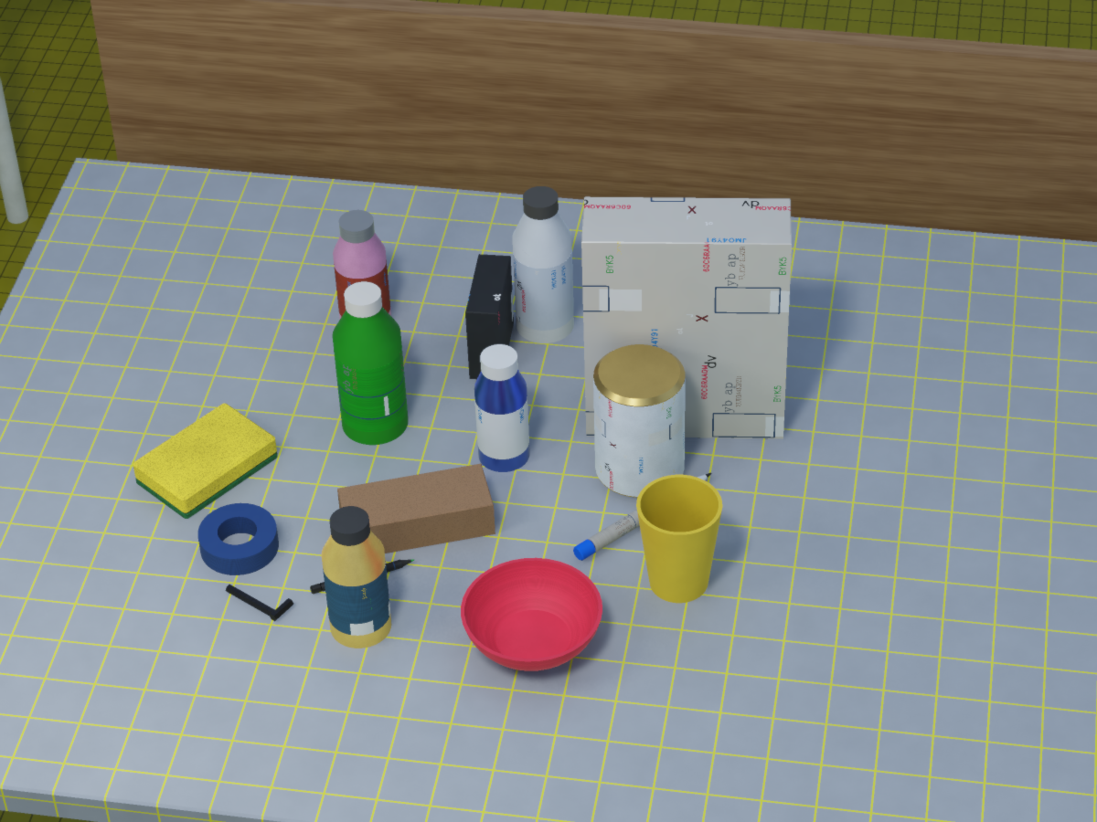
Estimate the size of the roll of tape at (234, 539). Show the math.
Physical size ≈ 6.4 cm
Opposite edges: (199, 545), (277, 532)
Apparent size = √((277 − 199)² + (545 − 532)²) = 79 px
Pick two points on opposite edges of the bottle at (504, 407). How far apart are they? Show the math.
Physical size ≈ 4.2 cm
Opposite edges: (476, 409), (527, 407)
Apparent size = √((527 − 476)² + (409 − 407)²) = 51 px
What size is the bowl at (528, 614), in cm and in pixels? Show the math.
Physical size ≈ 10.8 cm
Opposite edges: (461, 614), (601, 614)
Apparent size = 601 − 461 = 140 px
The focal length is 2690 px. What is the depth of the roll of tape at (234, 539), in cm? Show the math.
Depth = focal length × physical size ÷ apparent size = 2690 × 6.4 ÷ 79 = 217.9 cm
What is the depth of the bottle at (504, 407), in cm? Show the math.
Depth = focal length × physical size ÷ apparent size = 2690 × 4.2 ÷ 51 = 221.5 cm
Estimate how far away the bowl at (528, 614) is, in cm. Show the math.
Depth = focal length × physical size ÷ apparent size = 2690 × 10.8 ÷ 140 = 207.5 cm
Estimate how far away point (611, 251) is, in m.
2.128
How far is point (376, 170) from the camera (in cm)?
269.0
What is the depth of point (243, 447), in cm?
223.3
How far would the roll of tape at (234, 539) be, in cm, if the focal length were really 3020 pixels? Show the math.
Depth = focal length × physical size ÷ apparent size = 3020 × 6.4 ÷ 79 = 244.7 cm
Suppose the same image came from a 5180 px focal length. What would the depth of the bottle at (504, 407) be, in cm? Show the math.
Depth = focal length × physical size ÷ apparent size = 5180 × 4.2 ÷ 51 = 426.6 cm
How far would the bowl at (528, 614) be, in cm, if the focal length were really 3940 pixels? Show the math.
Depth = focal length × physical size ÷ apparent size = 3940 × 10.8 ÷ 140 = 303.9 cm
